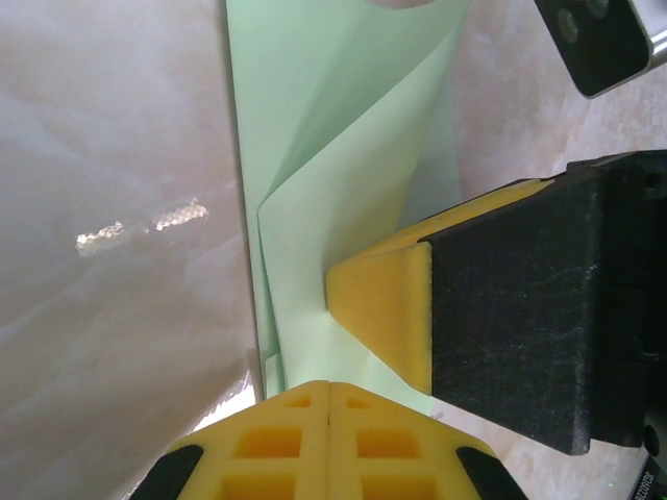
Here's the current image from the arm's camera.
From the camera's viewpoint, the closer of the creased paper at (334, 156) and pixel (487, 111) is the creased paper at (334, 156).
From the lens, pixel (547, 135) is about 207 millimetres away.
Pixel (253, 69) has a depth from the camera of 103 millimetres.
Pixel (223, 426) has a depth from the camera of 70 millimetres.
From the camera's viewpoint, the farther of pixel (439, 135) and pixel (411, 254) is pixel (439, 135).
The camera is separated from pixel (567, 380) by 75 millimetres.
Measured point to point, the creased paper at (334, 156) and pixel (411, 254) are 50 millimetres apart.
